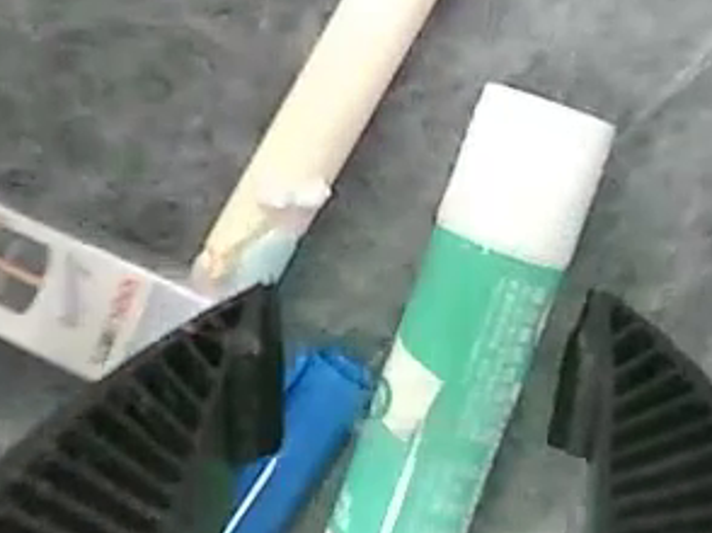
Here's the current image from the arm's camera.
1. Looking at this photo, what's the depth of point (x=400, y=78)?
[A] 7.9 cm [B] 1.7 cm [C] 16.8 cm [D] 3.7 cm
[C]
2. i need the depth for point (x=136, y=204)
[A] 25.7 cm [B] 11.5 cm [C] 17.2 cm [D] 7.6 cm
[C]
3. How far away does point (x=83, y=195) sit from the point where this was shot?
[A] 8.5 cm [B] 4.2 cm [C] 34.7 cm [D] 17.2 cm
[D]
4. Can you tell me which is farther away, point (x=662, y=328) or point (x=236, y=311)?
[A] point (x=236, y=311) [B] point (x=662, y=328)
[B]
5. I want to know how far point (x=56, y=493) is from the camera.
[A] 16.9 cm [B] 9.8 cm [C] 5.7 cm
[B]
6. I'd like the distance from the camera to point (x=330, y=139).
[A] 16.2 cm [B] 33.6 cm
[A]
